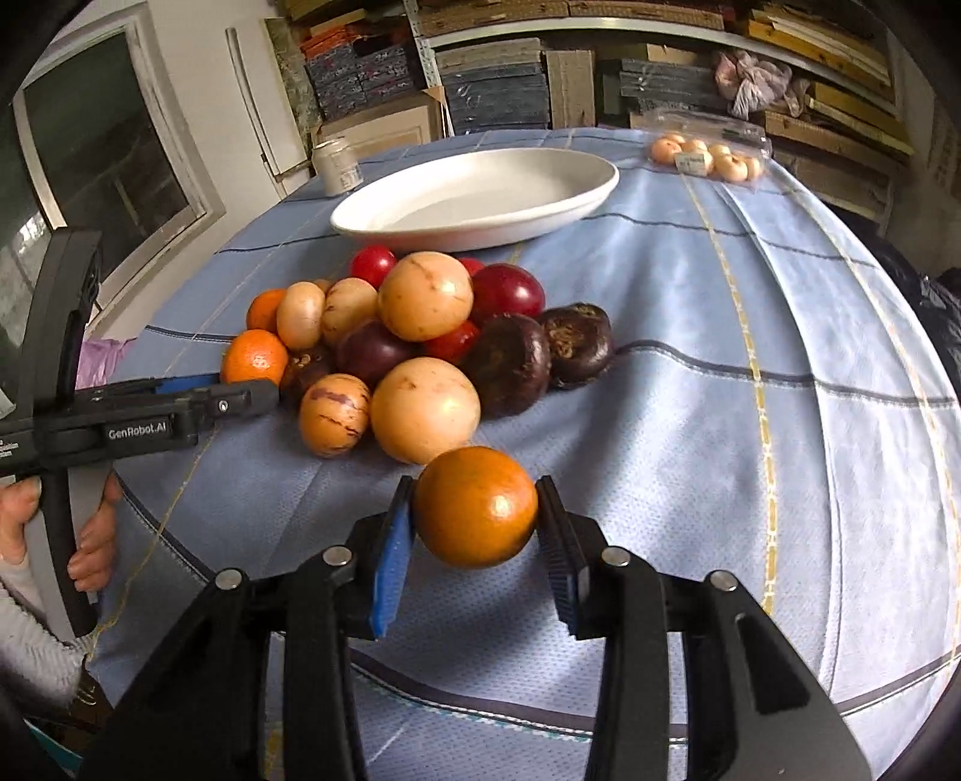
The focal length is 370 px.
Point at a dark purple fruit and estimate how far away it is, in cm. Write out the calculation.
Position in the image: (509, 361)
Edge pixels: (489, 319), (529, 407)
Apparent size = √((529 − 489)² + (407 − 319)²) = 97 px
Physical size ≈ 4.2 cm
Distance = focal length × physical size ÷ apparent size = 370 × 4.2 ÷ 97 = 16.0 cm
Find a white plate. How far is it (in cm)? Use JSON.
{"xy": [498, 196], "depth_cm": 32.4}
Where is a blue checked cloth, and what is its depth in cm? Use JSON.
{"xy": [772, 426], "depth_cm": 13.1}
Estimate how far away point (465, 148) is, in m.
0.52
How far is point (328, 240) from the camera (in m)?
0.36
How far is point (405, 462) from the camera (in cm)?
15.0
